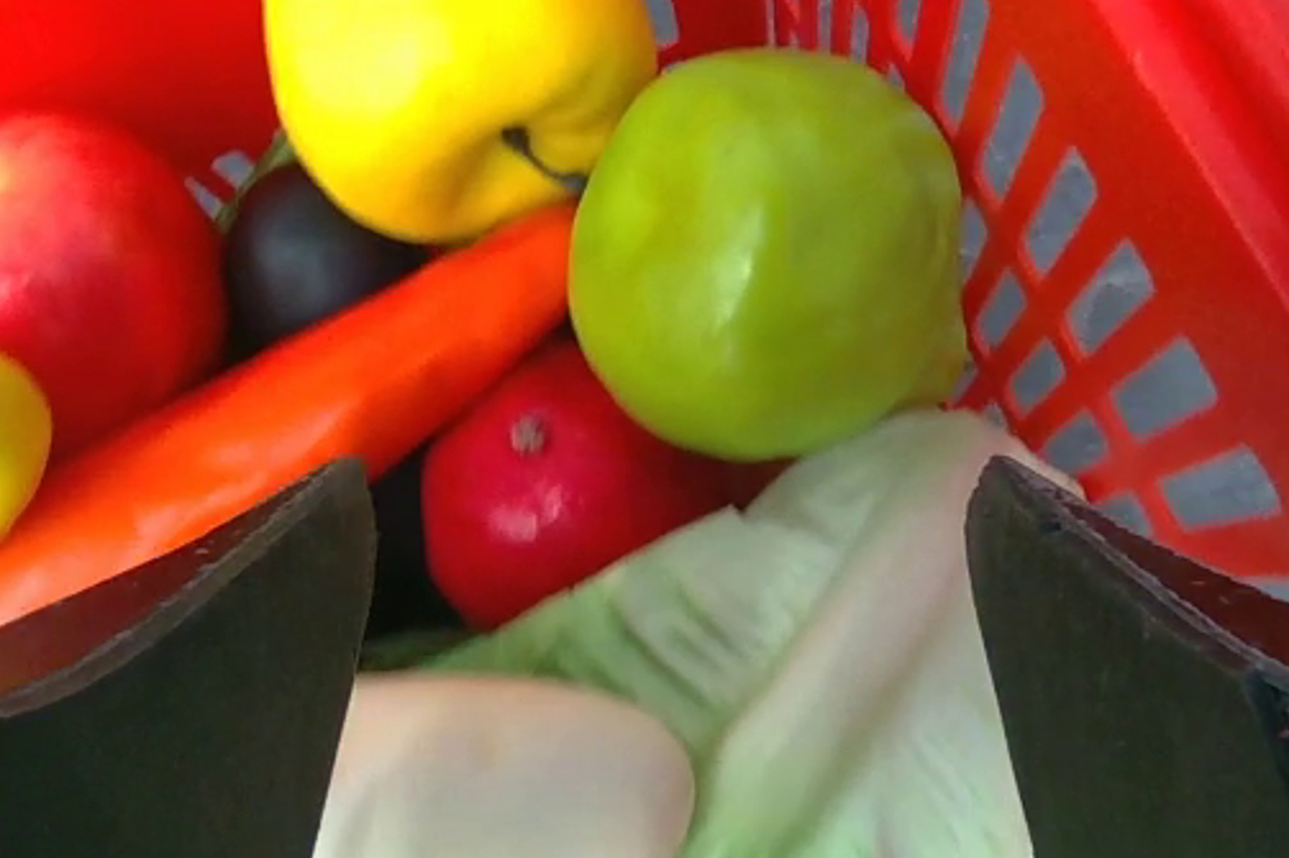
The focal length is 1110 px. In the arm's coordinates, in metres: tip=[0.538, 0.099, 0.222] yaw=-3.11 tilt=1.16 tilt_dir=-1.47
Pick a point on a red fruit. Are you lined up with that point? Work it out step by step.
Red fruit: at (26, 229)
Going straight down, the gripper lands at: (720, 524)
Gap right in the image ≈ -0.133 m
Gap up in the image ≈ 0.058 m
Image right, in the arm's axes = (cos(yaw), sin(yaw)) = (cos(-3.11), sin(-3.11)) = (-1.000, -0.032)
Image up, in the arm's axes = (-sin(yaw), cos(yaw)) = (0.032, -1.000)
Move = gap right × image right + gap up × image up = -0.133 × (-1.000, -0.032) + 0.058 × (0.032, -1.000) = (0.135, -0.054) m
Target = tip + move = (0.538, 0.099) + (0.135, -0.054) = (0.673, 0.045) m
Length of the move = √(0.135² + (-0.054)²) = 0.145 m
Lined up (within 0.02 m)? 0.145 ≥ 0.02, so no
